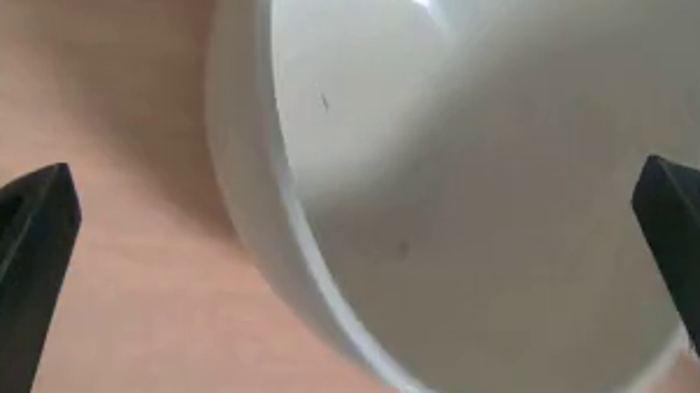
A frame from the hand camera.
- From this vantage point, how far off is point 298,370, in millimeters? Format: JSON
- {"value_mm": 189}
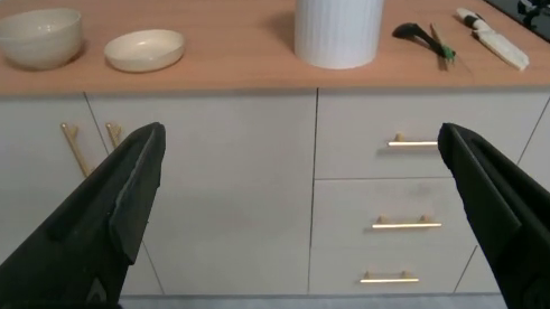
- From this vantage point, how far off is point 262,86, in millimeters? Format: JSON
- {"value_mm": 550}
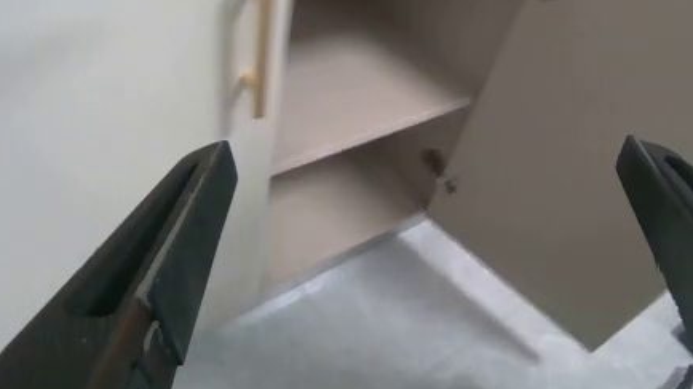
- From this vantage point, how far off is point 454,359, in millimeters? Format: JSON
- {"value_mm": 974}
